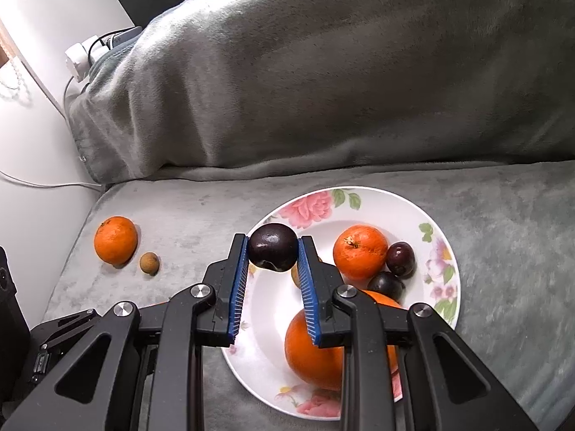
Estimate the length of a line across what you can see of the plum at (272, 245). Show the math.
True size ≈ 2.3 cm
Opposite edges: (272, 223), (272, 270)
Size in the image = 270 - 223 = 47 px
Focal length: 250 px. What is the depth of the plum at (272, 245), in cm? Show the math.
Depth = focal length * true size / size in the image = 250 * 2.3 / 47 = 12.2 cm
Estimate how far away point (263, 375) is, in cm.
14.0
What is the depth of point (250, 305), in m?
0.19
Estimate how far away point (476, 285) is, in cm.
13.0
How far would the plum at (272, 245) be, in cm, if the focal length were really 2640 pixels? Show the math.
Depth = focal length * true size / size in the image = 2640 * 2.3 / 47 = 129.2 cm
